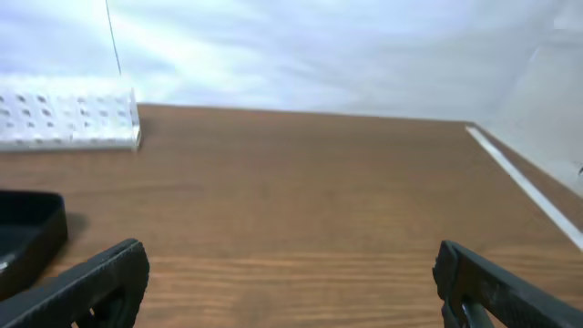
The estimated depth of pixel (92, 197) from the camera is 35 centimeters.
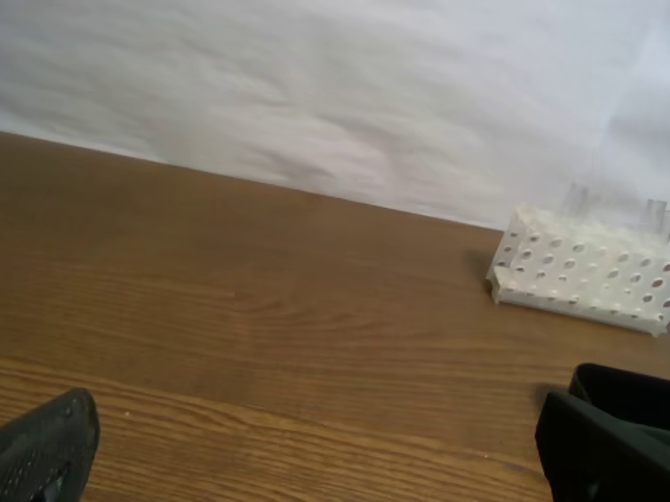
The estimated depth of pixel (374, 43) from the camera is 54 centimeters.
